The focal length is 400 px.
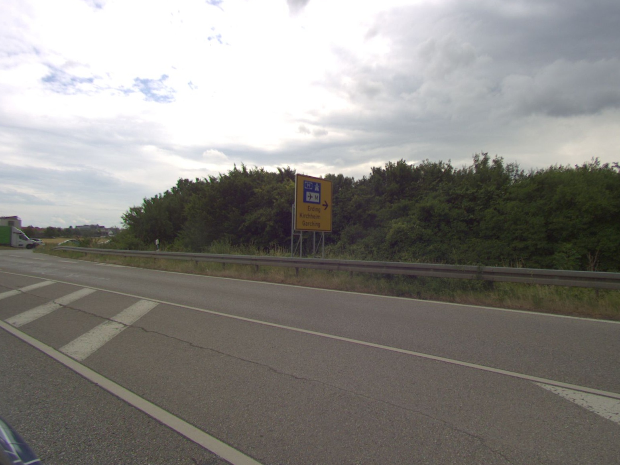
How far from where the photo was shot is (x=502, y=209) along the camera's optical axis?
59.2 feet

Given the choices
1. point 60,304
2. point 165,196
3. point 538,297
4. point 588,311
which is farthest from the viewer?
point 165,196

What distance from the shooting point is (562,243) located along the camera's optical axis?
1608cm

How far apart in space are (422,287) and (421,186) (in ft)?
51.7

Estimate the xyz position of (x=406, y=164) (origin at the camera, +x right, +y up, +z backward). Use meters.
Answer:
(6.25, 4.27, -25.60)

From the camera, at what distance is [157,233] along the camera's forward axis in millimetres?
36763

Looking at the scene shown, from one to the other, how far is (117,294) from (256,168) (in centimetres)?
2246

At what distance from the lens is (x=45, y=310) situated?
27.0 feet

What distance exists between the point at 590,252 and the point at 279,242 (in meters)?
16.6

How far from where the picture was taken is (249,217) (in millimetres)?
26025

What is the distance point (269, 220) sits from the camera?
25483 millimetres

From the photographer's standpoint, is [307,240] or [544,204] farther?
[307,240]

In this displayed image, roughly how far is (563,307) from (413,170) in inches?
740

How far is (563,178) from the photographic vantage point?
56.4 ft

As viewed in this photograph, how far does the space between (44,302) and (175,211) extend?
3214 cm

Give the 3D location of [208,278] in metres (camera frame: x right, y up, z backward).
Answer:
(-3.55, -1.59, -14.02)

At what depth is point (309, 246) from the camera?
24382 millimetres

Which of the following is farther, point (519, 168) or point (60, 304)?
point (519, 168)

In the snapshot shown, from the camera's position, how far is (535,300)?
7841 millimetres

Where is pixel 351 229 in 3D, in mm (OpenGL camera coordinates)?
(2303, 151, -21794)

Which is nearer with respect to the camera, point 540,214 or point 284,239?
point 540,214

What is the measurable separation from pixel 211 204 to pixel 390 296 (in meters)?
20.5

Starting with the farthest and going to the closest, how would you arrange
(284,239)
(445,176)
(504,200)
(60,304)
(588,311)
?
(284,239)
(445,176)
(504,200)
(60,304)
(588,311)
